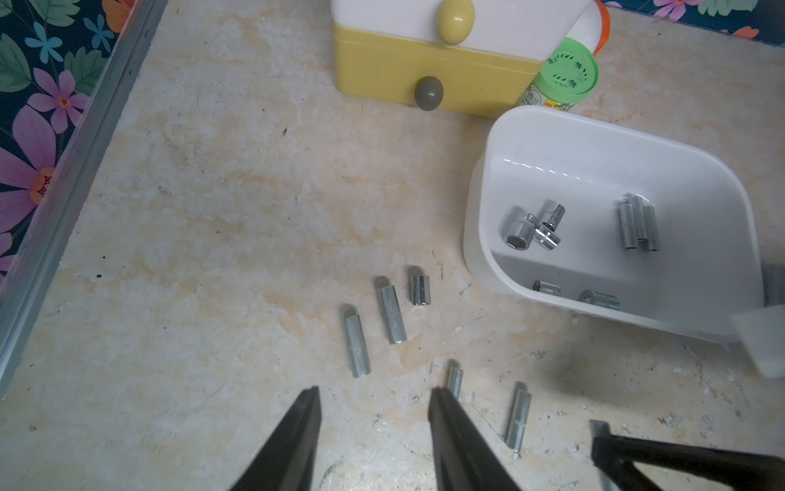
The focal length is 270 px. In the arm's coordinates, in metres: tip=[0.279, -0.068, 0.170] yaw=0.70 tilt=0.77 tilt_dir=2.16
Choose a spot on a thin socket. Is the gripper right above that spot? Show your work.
Thin socket: pixel (388, 299)
Spot straight below the gripper: (363, 361)
Offset right in the picture ~ 0.021 m
Offset up in the picture ~ 0.049 m
Picture right, in the arm's axes = (cos(yaw), sin(yaw)) = (cos(0.70), sin(0.70)) = (0.765, 0.644)
Picture up, in the arm's axes = (-sin(yaw), cos(yaw)) = (-0.644, 0.765)
Move = offset right * picture right + offset up * picture up = 0.021 * (0.765, 0.644) + 0.049 * (-0.644, 0.765) = (-0.015, 0.051) m
Target = tip + move = (0.279, -0.068) + (-0.015, 0.051) = (0.264, -0.017) m
Length of the move = sqrt((-0.015)**2 + 0.051**2) = 0.053 m
Lined up (within 0.02 m)? 0.053 >= 0.02, so no
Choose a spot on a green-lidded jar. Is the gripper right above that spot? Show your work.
Green-lidded jar: pixel (565, 80)
Spot straight below the gripper: (363, 361)
Offset right in the picture ~ 0.197 m
Offset up in the picture ~ 0.251 m
Picture right, in the arm's axes = (cos(yaw), sin(yaw)) = (cos(0.70), sin(0.70)) = (0.765, 0.644)
Picture up, in the arm's axes = (-sin(yaw), cos(yaw)) = (-0.644, 0.765)
Move = offset right * picture right + offset up * picture up = 0.197 * (0.765, 0.644) + 0.251 * (-0.644, 0.765) = (-0.011, 0.319) m
Target = tip + move = (0.279, -0.068) + (-0.011, 0.319) = (0.268, 0.251) m
Length of the move = sqrt((-0.011)**2 + 0.319**2) = 0.319 m
Lined up (within 0.02 m)? 0.319 >= 0.02, so no
